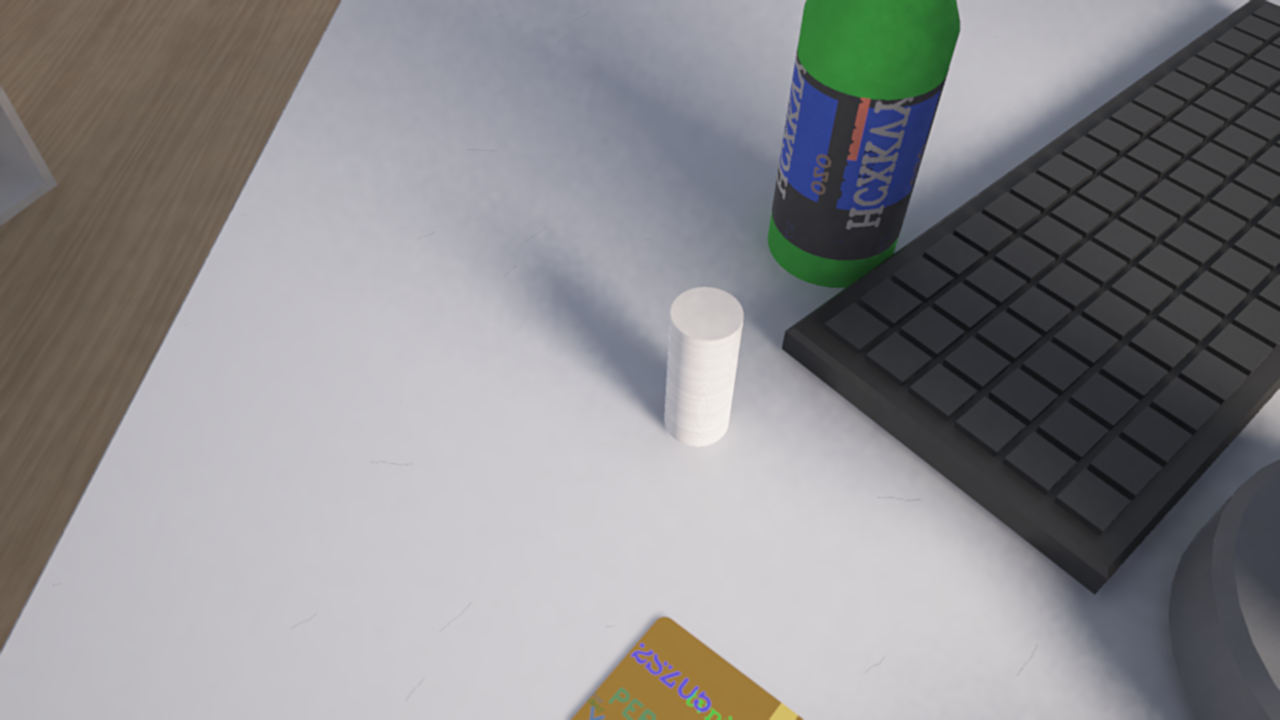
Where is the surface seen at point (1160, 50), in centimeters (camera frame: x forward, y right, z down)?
(48.9, 26.5, -15.8)

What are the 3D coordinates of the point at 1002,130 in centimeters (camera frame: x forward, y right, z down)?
(44.4, 16.8, -10.6)

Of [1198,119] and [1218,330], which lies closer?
[1218,330]

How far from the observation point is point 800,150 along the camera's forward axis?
340 millimetres

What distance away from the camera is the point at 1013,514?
0.30 meters

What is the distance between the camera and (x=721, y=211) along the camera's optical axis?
40.4 cm

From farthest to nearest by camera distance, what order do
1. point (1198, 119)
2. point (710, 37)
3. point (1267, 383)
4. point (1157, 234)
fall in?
1. point (710, 37)
2. point (1198, 119)
3. point (1157, 234)
4. point (1267, 383)

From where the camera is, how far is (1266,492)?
0.908ft

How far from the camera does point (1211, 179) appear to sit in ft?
1.30

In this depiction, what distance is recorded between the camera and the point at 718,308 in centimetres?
29.3

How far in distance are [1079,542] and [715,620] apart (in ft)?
0.37

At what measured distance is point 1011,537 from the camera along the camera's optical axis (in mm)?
306

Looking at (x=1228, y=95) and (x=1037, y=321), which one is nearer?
(x=1037, y=321)

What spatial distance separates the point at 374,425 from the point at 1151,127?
0.35 meters

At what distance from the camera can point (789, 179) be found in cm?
35.4

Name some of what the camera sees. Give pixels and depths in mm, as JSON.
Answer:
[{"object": "cylinder", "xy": [701, 364], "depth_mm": 293}]

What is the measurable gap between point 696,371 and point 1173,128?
0.881ft

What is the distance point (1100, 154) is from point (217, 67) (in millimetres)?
1742
